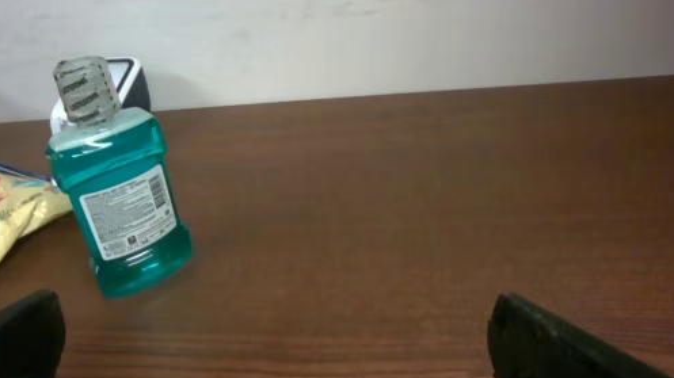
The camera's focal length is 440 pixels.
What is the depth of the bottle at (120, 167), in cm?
27.9
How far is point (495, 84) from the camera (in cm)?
60.4
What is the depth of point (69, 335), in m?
0.308
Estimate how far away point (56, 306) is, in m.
0.093
